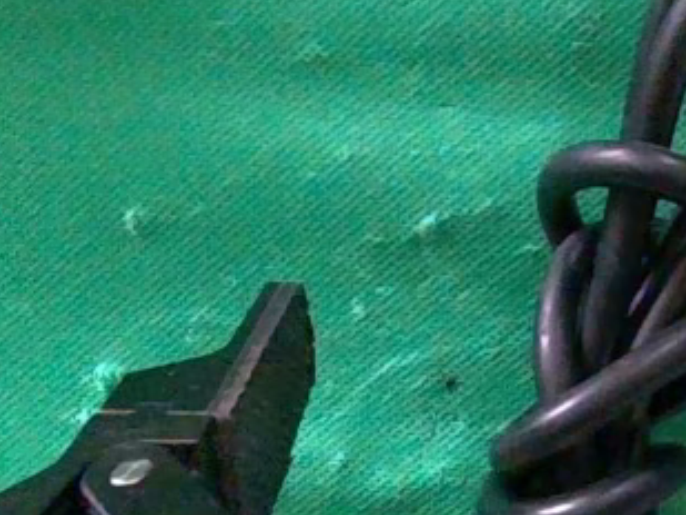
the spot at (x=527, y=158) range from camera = 17.0 centimeters
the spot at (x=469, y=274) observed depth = 17.6 centimeters
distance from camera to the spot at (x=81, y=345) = 19.5 centimeters
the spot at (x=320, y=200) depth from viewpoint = 18.0 centimeters
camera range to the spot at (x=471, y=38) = 16.9 centimeters
